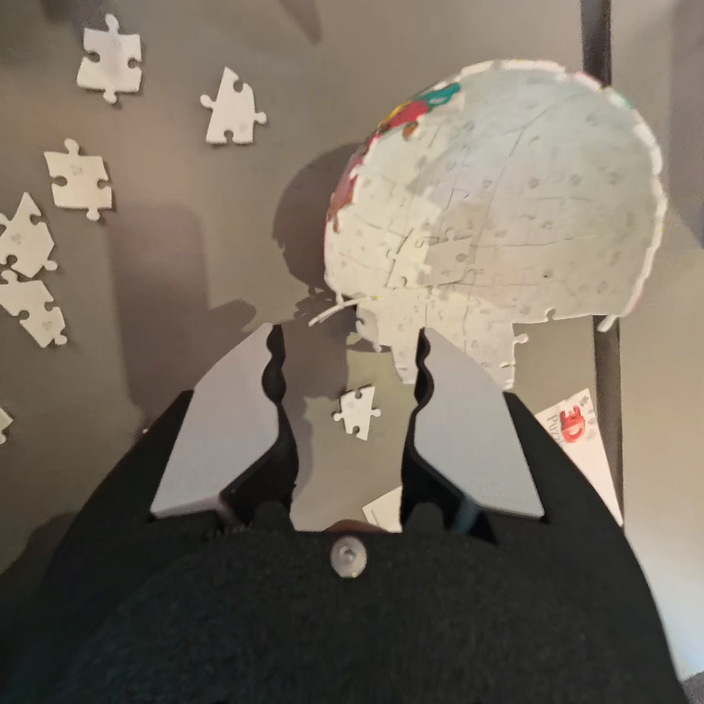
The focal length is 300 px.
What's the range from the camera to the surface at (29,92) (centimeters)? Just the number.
15.4
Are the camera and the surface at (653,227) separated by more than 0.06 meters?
Yes
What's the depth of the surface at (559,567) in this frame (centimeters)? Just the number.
5.2
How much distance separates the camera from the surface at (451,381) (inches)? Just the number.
3.7
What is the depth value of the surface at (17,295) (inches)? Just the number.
6.5
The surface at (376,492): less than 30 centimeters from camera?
Yes
